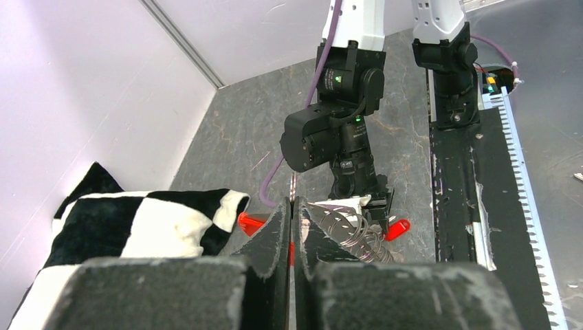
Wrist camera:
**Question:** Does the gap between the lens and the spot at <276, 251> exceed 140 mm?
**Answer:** Nope.

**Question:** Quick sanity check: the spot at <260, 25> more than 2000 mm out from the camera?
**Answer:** Nope.

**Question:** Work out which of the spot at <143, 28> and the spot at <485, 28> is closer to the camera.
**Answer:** The spot at <485, 28> is closer to the camera.

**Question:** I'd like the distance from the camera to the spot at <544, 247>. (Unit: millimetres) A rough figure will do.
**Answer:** About 379 mm.

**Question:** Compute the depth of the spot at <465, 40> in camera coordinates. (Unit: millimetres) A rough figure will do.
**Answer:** The spot at <465, 40> sits about 479 mm away.

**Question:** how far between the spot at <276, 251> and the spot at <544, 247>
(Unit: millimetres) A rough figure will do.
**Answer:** 447 mm or so.

